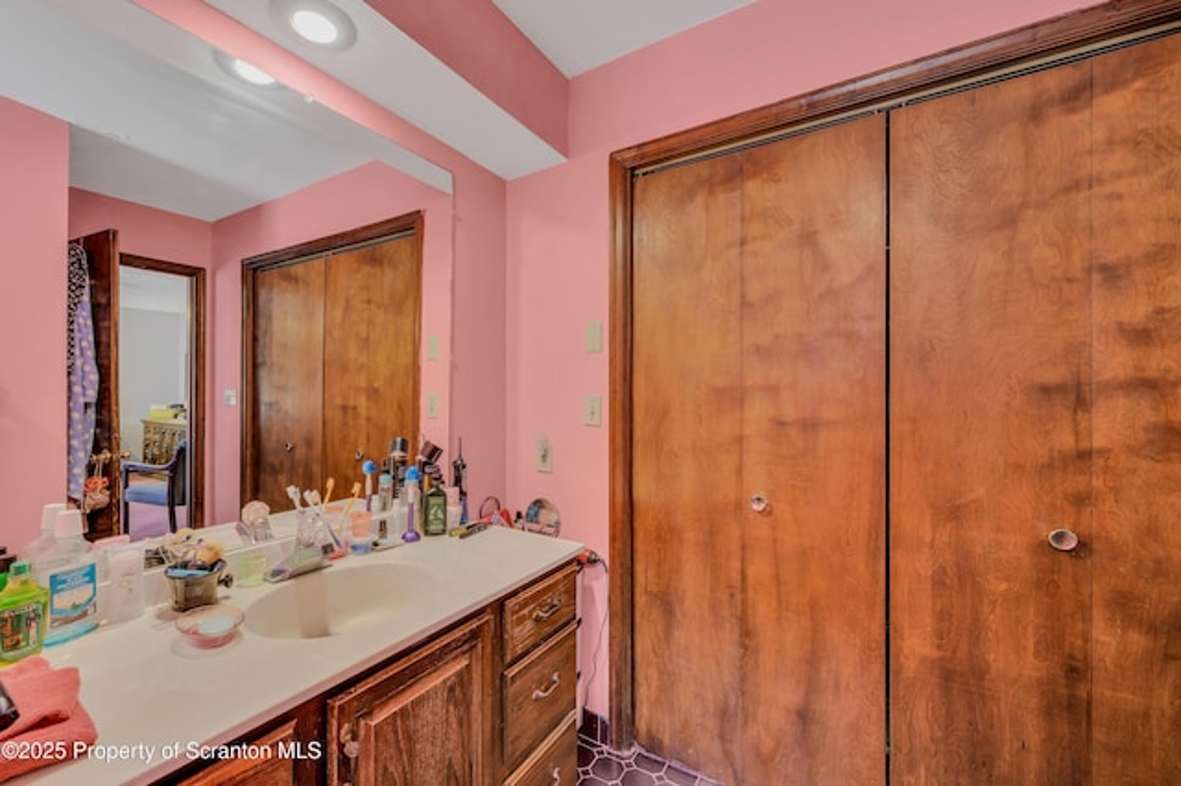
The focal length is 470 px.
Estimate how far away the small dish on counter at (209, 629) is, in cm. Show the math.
Edge pixels: (181, 634), (243, 615)
Real span ≈ 11.9 cm
Span in the image = √((243 − 181)² + (634 − 615)²) = 65 px
Depth = focal length × real span ÷ span in the image = 470 × 11.9 ÷ 65 = 86.0 cm
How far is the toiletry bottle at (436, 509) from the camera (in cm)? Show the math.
Edge pixels: (434, 482), (434, 535)
Real span ≈ 17.1 cm
Span in the image = 535 − 482 = 53 px
Depth = focal length × real span ÷ span in the image = 470 × 17.1 ÷ 53 = 151.6 cm
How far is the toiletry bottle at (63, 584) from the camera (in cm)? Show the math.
Edge pixels: (59, 512), (77, 637)
Real span ≈ 23.5 cm
Span in the image = √((77 − 59)² + (637 − 512)²) = 126 px
Depth = focal length × real span ÷ span in the image = 470 × 23.5 ÷ 126 = 87.7 cm
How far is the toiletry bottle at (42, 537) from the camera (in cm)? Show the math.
Edge pixels: (58, 502), (31, 563)
Real span ≈ 12.5 cm
Span in the image = √((58 − 31)² + (563 − 502)²) = 67 px
Depth = focal length × real span ÷ span in the image = 470 × 12.5 ÷ 67 = 87.7 cm
